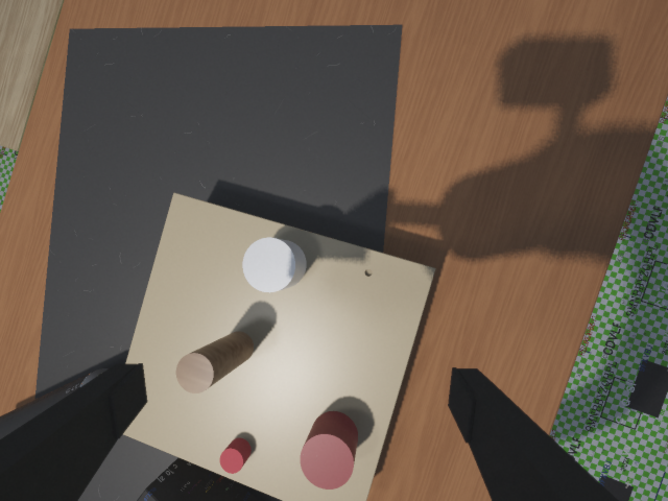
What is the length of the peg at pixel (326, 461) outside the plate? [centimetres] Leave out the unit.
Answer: 3
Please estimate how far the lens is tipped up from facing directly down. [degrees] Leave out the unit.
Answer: 9
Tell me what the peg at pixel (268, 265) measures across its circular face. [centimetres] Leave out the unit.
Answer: 3
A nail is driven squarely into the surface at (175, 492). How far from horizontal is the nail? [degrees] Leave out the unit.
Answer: 0
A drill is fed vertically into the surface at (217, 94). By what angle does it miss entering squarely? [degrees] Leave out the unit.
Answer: 0
